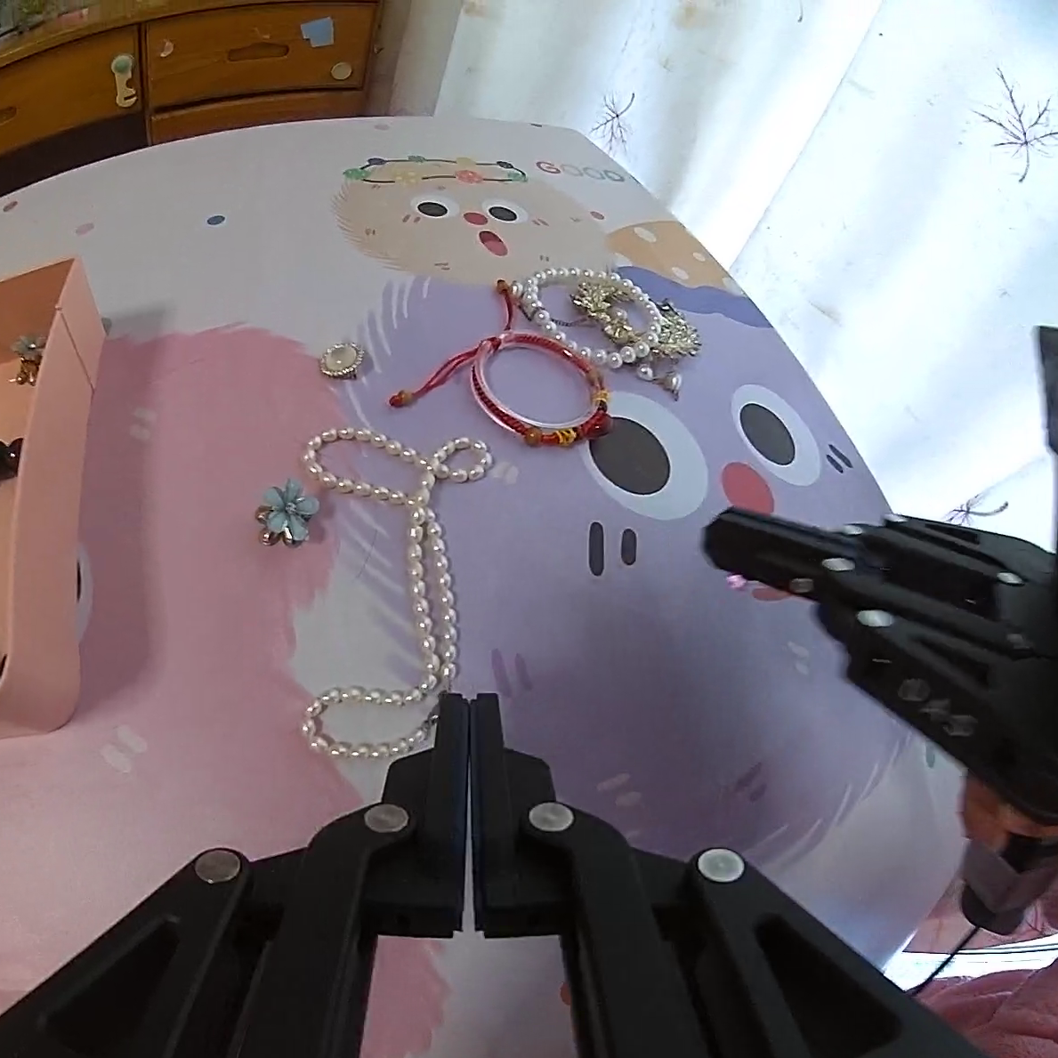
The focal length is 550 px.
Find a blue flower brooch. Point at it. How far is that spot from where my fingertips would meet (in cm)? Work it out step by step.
Where the fingertips would meet: pixel (470, 701), depth ≈ 13.1 cm
Blue flower brooch: pixel (287, 514), depth ≈ 17.5 cm
Forward = object depth − fingertip depth = 17.5 − 13.1 = 4.4 cm
Right of the fingertips ≈ -6.1 cm
Down from the fingertips ≈ -5.0 cm
Straight-line distance = √(forward² + right² + down²) = √(4.4² + (-6.1)² + (-5.0)²) = 9.0 cm
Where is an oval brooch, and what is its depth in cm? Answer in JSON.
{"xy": [341, 359], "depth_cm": 21.3}
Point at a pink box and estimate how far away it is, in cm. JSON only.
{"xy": [68, 375], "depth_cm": 15.4}
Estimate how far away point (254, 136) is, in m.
0.29
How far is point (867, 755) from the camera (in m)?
0.20
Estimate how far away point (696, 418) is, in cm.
25.1
